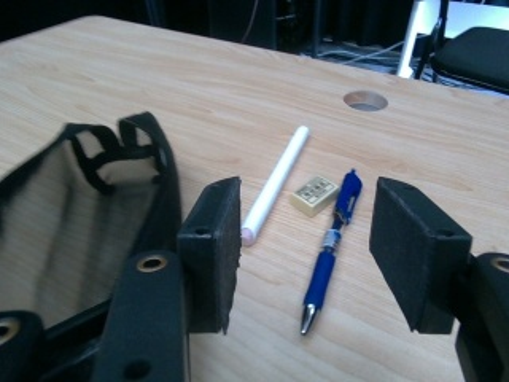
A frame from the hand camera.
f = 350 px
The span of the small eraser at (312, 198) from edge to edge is 2.3 centimeters.
